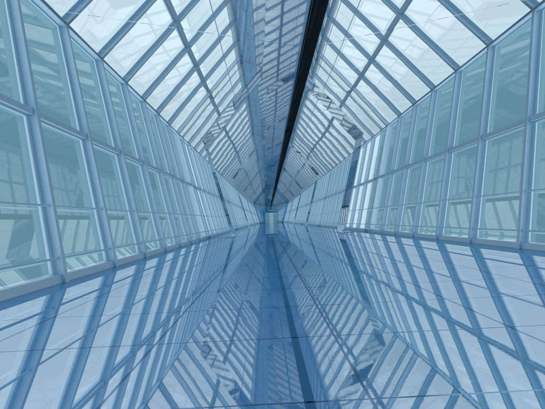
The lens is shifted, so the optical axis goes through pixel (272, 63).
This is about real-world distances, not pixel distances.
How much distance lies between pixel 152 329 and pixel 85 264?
24947 millimetres

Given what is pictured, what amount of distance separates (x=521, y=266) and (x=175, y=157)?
1447cm

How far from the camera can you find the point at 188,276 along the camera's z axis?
5704 mm

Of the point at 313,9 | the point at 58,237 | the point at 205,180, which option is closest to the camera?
the point at 58,237

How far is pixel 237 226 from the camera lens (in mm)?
37514

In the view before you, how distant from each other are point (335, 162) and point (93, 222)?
649 inches

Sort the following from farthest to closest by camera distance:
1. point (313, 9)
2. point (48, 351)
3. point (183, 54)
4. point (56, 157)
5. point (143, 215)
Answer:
point (56, 157) → point (143, 215) → point (183, 54) → point (313, 9) → point (48, 351)

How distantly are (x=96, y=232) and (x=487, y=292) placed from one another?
24326 millimetres

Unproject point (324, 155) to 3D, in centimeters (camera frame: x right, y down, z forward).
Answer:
(307, 537, 2638)

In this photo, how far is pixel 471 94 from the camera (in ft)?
114

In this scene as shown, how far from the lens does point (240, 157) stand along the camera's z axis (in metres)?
25.0

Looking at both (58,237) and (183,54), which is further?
(183,54)

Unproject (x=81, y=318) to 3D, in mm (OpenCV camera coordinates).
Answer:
(-1425, 1897, 3365)

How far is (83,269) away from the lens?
6357 mm

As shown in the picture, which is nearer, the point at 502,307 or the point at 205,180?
the point at 502,307

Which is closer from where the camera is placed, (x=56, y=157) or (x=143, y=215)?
(x=143, y=215)

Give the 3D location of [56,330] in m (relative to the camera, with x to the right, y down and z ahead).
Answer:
(-1.43, 1.76, 2.98)

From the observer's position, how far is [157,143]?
2940 cm

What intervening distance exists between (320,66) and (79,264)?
71.9 feet

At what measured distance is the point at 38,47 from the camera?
3655cm

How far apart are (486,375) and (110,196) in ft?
84.1

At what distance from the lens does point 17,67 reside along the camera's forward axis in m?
6.50

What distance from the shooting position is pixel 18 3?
272 inches
